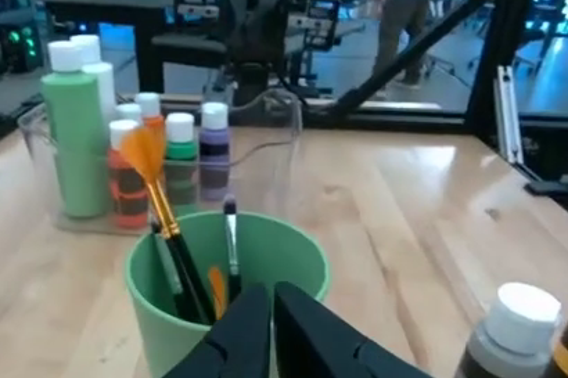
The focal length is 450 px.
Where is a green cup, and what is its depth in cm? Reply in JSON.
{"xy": [281, 255], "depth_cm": 22.1}
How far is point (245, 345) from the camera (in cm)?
7.2
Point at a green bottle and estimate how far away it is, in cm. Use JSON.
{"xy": [69, 85], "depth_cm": 39.6}
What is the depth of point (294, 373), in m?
0.086
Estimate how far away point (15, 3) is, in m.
4.546
